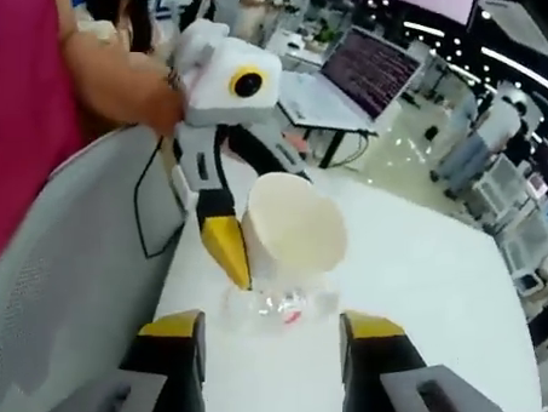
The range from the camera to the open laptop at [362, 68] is 0.661 metres.
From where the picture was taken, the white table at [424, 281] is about 0.510 metres away.
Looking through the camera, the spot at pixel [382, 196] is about 0.697 metres away.
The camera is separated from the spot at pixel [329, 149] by 0.925 metres.
